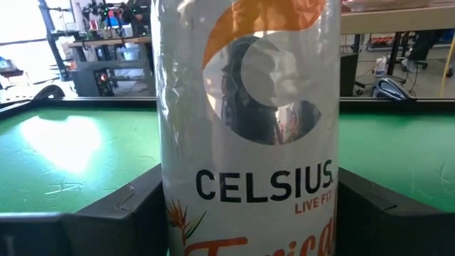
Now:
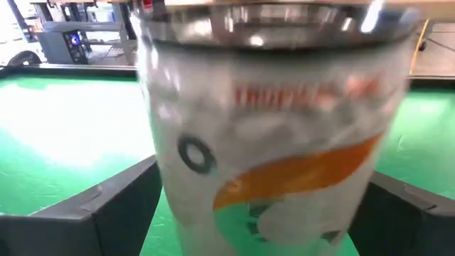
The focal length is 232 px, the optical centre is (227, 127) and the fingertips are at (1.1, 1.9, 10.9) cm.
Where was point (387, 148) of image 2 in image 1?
[427, 181]
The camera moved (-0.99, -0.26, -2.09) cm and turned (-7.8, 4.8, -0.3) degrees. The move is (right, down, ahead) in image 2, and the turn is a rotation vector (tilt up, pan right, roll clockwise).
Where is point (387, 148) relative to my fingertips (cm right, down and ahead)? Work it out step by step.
Match in image 1: (427, 181)
Lens distortion: small
With the camera's turn undone = (427, 181) rotated by (7.8, -4.8, 0.3) degrees = (391, 147)
Shift in x = 391 - 387 = 4 px, too small to triangulate
Estimated depth ≈ 24.8 cm
Right of the camera ≈ 17.4 cm
Down from the camera ≈ 2.3 cm
From the fingertips = (right, down, depth) - fingertips = (17.4, 2.3, 24.8) - (1.1, 1.9, 10.9) = (16.3, 0.4, 13.9) cm
Is that point where the fingertips would close? no
